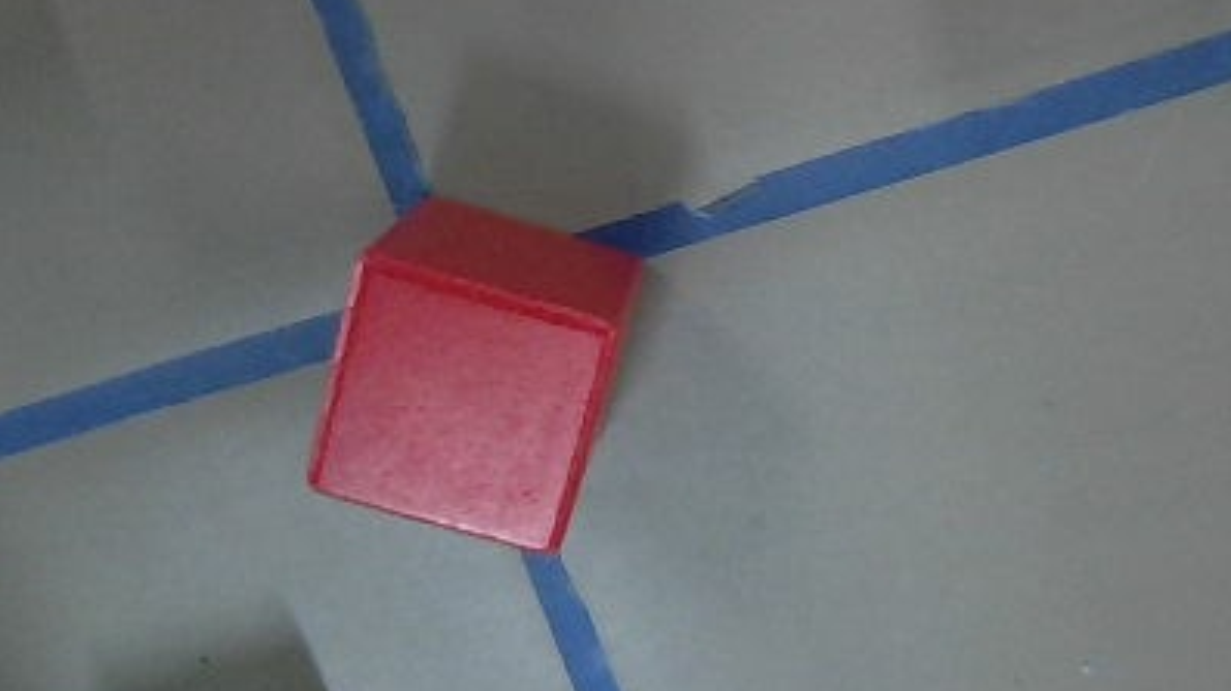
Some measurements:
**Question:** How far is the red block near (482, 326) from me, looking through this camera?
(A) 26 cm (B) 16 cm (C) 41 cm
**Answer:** (A)

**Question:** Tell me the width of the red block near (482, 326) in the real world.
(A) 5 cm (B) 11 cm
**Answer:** (A)

